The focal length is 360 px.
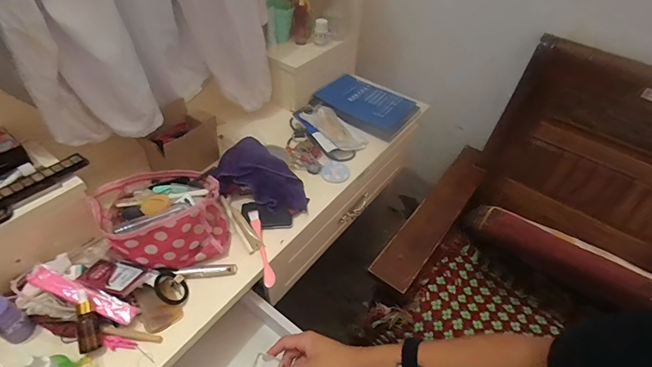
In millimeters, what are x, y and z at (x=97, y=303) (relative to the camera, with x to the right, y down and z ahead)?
(-327, 171, 512)

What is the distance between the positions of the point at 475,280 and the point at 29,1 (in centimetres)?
104.7

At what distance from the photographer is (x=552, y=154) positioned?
102.5cm

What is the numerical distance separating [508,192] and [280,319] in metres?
0.75

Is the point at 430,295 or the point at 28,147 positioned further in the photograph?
the point at 430,295

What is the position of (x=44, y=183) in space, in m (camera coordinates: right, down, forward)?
(-0.416, 0.000, 0.529)

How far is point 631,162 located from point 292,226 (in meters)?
0.90

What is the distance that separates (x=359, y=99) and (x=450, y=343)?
63.6 cm

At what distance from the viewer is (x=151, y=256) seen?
549mm

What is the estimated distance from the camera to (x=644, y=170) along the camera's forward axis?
92.6cm

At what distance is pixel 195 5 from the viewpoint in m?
0.64

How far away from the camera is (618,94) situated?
823mm

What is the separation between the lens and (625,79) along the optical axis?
788 millimetres

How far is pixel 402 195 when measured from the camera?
1469 mm

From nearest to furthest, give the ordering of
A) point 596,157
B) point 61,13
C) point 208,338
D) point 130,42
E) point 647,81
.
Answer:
1. point 61,13
2. point 130,42
3. point 208,338
4. point 647,81
5. point 596,157

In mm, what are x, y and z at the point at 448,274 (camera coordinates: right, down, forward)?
(330, 244, 963)

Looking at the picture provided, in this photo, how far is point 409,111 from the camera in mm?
935

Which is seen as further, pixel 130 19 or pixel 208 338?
pixel 208 338

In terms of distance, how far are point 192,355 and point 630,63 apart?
3.424 ft

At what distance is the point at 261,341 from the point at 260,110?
0.54m

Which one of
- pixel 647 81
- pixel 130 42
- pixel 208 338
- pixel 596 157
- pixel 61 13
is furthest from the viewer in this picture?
pixel 596 157

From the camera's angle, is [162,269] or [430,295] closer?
[162,269]

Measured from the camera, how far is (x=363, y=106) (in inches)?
36.31
